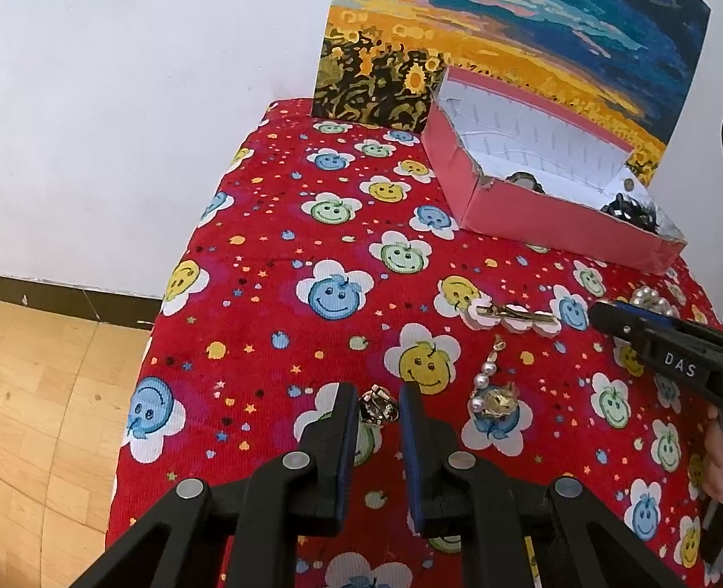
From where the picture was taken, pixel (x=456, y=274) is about 21.2 cm away.
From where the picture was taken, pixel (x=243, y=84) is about 36.6 cm away.
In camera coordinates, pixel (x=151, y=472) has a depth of 10.8 cm.
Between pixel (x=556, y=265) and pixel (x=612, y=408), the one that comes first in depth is pixel (x=612, y=408).
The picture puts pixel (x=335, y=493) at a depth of 6.5 cm.
